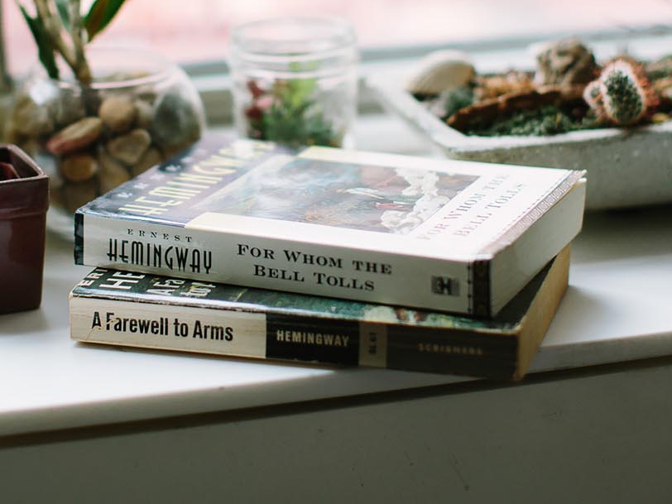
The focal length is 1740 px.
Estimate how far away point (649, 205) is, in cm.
93.0
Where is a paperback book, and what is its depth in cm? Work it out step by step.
Location: (338, 225)
Opposite edges: (76, 217), (576, 229)
Span in pixels = √((576 − 76)² + (229 − 217)²) = 500 px
Physical span ≈ 23.2 cm
Depth = focal length × physical span ÷ span in pixels = 1740 × 23.2 ÷ 500 = 80.7 cm
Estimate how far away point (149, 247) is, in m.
0.81
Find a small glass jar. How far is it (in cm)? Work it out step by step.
Location: (105, 122)
Opposite edges: (26, 150), (195, 90)
Span in pixels = √((195 − 26)² + (150 − 90)²) = 179 px
Physical span ≈ 9.5 cm
Depth = focal length × physical span ÷ span in pixels = 1740 × 9.5 ÷ 179 = 92.3 cm
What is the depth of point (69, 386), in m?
0.77
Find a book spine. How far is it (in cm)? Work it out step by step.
Location: (289, 338)
Opposite edges: (70, 314), (516, 357)
Span in pixels = √((516 − 70)² + (357 − 314)²) = 448 px
Physical span ≈ 19.9 cm
Depth = focal length × physical span ÷ span in pixels = 1740 × 19.9 ÷ 448 = 77.3 cm
